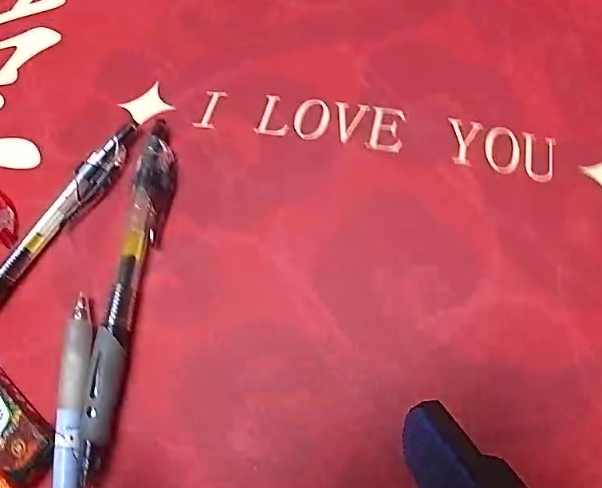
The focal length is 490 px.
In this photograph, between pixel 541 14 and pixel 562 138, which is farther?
pixel 541 14

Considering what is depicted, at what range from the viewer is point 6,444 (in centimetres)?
14.0

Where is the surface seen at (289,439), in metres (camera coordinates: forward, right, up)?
(0.139, -0.002, -0.058)

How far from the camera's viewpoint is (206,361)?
0.503ft

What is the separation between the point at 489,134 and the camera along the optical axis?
169 millimetres

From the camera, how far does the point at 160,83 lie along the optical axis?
0.21 meters

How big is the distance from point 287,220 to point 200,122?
0.199 ft

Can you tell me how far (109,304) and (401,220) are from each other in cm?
10.3

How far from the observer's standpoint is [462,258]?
153 mm

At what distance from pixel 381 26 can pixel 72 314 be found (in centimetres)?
17.5

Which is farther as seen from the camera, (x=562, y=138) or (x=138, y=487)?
(x=562, y=138)

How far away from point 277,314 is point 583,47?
0.571 feet

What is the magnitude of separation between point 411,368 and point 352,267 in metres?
0.04

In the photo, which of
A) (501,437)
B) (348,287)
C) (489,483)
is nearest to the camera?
(489,483)

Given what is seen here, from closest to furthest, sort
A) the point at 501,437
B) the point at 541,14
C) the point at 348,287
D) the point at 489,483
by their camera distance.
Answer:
the point at 489,483
the point at 501,437
the point at 348,287
the point at 541,14

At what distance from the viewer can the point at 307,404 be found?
14.3 cm

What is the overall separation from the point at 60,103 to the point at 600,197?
0.796 ft

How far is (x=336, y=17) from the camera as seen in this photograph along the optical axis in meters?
0.21

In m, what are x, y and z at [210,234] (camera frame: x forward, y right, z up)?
(0.172, -0.032, 0.003)

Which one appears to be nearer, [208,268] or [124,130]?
[208,268]

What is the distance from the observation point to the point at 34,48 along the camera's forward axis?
0.25m

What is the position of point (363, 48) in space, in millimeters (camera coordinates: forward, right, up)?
(195, 29, 81)

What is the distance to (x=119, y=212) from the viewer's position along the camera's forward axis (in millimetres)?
184
